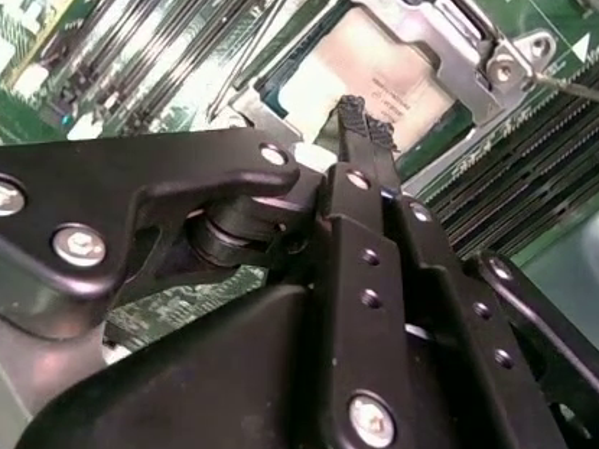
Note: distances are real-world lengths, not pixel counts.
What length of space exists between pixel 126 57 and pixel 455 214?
0.120 metres

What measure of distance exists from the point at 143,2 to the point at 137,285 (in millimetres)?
99

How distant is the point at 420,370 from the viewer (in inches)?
3.41

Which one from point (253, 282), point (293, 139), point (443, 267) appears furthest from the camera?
point (253, 282)

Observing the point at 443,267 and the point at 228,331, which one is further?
the point at 443,267

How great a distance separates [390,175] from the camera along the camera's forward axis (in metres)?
0.136

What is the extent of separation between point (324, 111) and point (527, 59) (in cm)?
6.3

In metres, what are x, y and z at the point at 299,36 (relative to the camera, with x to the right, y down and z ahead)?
(0.000, -0.055, 0.164)

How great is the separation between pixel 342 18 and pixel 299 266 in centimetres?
8.4

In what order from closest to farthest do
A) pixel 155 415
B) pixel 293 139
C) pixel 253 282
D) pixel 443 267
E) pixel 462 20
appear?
pixel 155 415 < pixel 443 267 < pixel 462 20 < pixel 293 139 < pixel 253 282

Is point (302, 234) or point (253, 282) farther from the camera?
point (253, 282)

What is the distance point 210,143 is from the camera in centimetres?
10.5

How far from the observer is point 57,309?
0.221 ft

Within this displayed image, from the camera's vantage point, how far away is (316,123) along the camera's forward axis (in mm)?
175

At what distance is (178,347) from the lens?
0.071m

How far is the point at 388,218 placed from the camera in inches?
4.85

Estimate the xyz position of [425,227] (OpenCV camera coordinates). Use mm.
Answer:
(26, 0, 119)

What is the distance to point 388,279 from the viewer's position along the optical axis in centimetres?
9.1

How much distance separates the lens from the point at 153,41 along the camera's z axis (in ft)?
0.545

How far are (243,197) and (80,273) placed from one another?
0.139 ft

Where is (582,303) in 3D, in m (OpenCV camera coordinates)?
(0.091, 0.026, 0.185)

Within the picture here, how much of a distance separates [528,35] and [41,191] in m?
0.147

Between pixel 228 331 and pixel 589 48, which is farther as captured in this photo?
pixel 589 48
